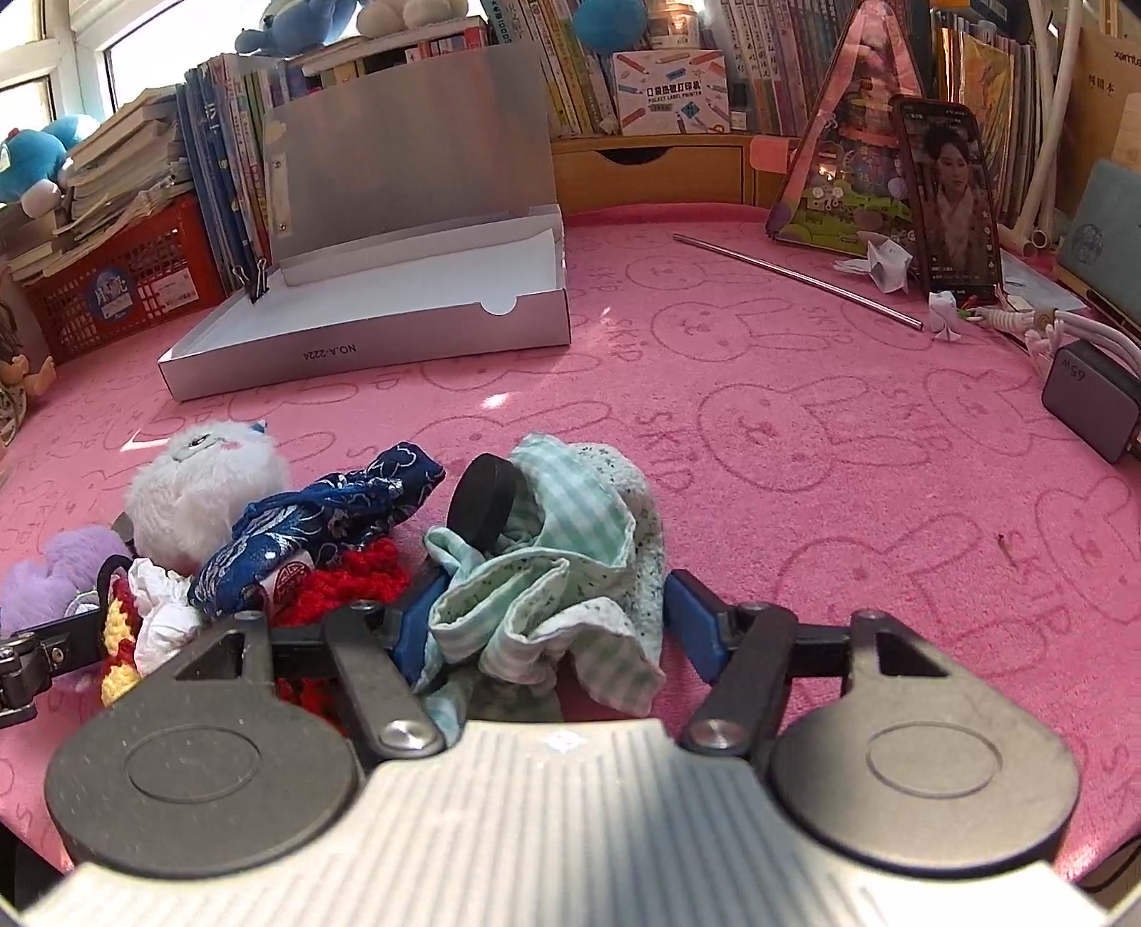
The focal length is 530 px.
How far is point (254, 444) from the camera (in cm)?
19.4
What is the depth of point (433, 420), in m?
0.260
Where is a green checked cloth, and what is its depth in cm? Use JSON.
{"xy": [572, 580], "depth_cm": 11.5}
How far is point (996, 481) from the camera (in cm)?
18.1
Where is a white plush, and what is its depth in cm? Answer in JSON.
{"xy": [187, 497], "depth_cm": 17.2}
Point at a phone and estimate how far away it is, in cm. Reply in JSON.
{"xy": [940, 146], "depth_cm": 27.6}
